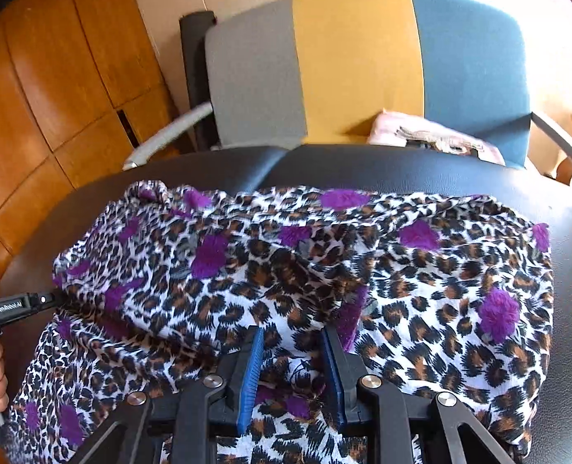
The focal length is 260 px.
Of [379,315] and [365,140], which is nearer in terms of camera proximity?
[379,315]

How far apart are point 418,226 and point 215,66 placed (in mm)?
978

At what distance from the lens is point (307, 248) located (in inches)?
6.43

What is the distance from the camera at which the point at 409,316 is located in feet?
0.41

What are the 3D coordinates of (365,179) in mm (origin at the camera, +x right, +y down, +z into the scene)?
(82, -56, 253)

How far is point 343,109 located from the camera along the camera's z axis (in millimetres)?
742

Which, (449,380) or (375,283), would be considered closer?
(449,380)

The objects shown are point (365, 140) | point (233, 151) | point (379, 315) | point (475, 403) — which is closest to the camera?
point (475, 403)

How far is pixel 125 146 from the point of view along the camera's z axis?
39.93 inches

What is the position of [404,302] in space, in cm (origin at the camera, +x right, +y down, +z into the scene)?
(6.8, 3.9, 13.1)

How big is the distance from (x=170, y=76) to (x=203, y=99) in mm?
417

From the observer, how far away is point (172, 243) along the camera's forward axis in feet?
0.68

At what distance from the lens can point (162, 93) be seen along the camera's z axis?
1152mm

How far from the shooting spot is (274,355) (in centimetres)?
11.8

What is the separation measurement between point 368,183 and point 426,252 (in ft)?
0.37

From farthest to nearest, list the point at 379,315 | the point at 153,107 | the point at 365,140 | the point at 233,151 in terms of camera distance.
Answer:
1. the point at 153,107
2. the point at 365,140
3. the point at 233,151
4. the point at 379,315

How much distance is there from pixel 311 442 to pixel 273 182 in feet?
0.81

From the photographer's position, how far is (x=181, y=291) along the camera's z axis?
0.17 meters

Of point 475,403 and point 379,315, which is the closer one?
point 475,403

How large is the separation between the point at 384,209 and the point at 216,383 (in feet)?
0.54

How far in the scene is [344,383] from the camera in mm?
71

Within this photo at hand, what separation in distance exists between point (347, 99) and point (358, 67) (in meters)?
0.12

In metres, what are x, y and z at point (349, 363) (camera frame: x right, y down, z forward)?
(0.024, 0.048, 0.083)
